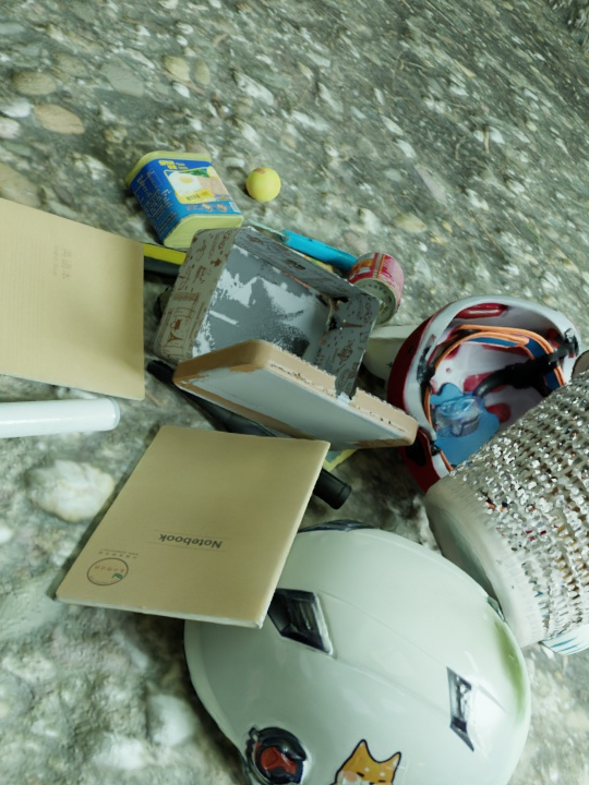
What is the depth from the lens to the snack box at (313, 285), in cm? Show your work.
Edges: (258, 240), (339, 358)
Physical size parallel to the image plane ≈ 15.6 cm
Apparent size = sqrt((339 - 258)^2 + (358 - 240)^2) = 143 px
Focal length ≈ 1000 px
Depth = focal length * physical size / apparent size = 1000 * 15.6 / 143 = 109.1 cm
